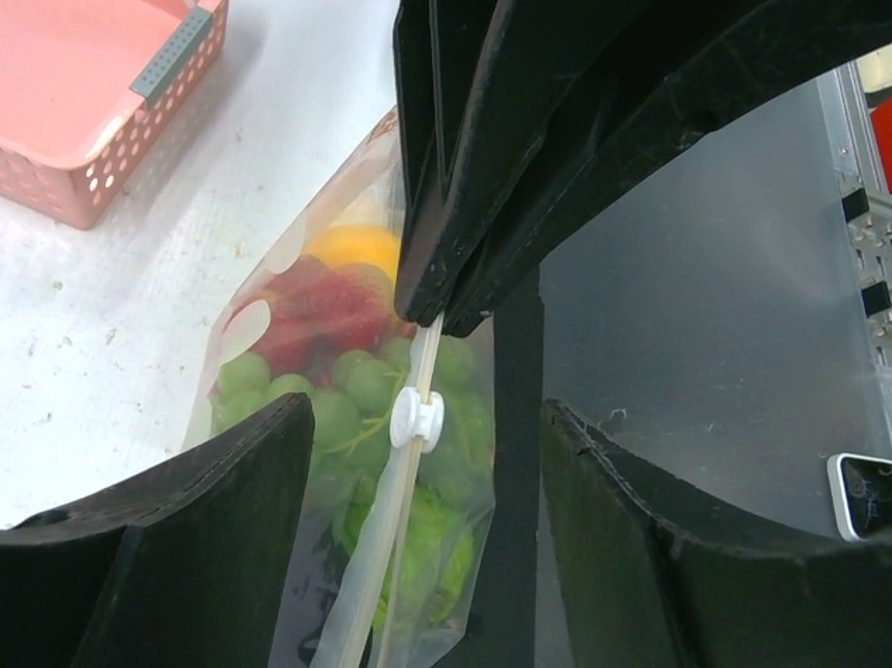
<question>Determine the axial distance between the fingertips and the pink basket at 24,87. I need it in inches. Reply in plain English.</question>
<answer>For the fingertips to be even with the pink basket at 24,87, the arm must advance 11.8 inches.</answer>
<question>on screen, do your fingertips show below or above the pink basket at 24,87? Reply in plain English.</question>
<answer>The fingertips appear below the pink basket at 24,87 in the picture.</answer>
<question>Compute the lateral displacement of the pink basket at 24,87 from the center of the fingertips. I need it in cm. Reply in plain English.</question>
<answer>Measured sideways from the fingers, the position of the pink basket at 24,87 is 28.1 centimetres left.</answer>
